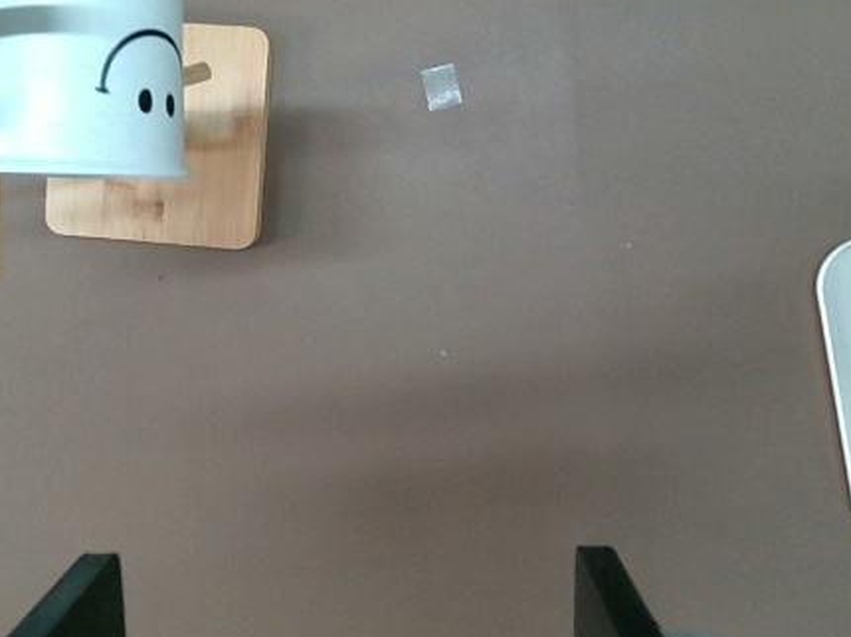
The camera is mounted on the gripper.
**Question:** Along the tool's pointing axis, how far past the tip is the small scrap @ (444, 90)? Reply in plain English.
**Answer:** Approx. 15.7 inches.

**Question:** For alignment with the small scrap @ (444, 90), would you move the gripper left or right? Reply in plain English.
**Answer:** Right.

**Question:** Sideways distance, fingertips to the cup @ (70, 62)? Reply in plain English.
**Answer:** 3.9 inches to the left or so.

**Question:** How much farther forward along the gripper's axis is the cup @ (70, 62) than the fingertips? Reply in plain English.
**Answer:** 3.8 inches forward.

